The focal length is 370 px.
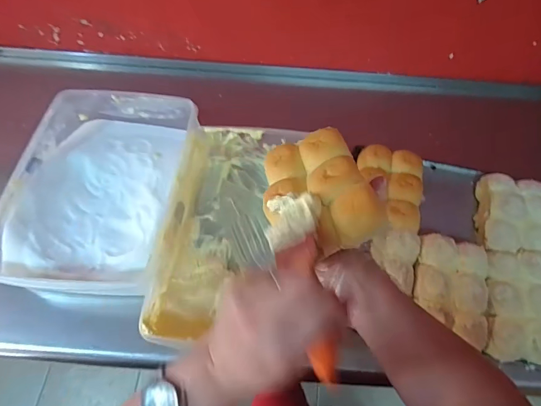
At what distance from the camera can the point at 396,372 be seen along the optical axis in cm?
36.3

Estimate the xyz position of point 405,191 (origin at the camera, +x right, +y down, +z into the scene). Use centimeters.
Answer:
(22.4, -1.9, 59.3)

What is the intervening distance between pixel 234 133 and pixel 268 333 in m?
0.45

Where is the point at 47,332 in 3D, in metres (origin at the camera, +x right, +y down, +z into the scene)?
(-0.404, 0.238, 0.754)

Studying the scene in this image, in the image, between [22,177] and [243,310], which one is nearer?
[243,310]

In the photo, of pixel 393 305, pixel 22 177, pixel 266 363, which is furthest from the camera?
pixel 22 177

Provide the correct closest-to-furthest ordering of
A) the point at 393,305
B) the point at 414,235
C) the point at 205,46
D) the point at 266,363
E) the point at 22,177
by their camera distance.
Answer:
the point at 266,363 → the point at 393,305 → the point at 414,235 → the point at 22,177 → the point at 205,46

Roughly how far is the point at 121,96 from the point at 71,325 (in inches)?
17.31

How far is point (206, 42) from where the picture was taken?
2.629ft

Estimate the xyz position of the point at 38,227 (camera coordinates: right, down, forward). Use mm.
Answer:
(-351, 37, 628)

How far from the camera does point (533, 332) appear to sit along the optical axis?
1.597 ft

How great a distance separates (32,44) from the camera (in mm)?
837

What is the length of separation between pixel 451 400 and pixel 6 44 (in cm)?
100.4

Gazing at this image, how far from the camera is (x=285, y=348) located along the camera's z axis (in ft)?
0.78

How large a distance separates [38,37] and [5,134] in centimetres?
21.1

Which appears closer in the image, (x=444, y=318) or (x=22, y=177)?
(x=444, y=318)

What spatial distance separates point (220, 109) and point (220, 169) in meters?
0.28

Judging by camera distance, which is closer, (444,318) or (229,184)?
(444,318)

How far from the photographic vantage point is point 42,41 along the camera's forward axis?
83.2cm

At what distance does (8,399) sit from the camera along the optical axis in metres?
1.33

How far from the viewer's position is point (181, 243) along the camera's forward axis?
2.031 ft

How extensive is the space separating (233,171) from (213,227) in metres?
0.11

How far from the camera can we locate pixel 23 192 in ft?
2.09
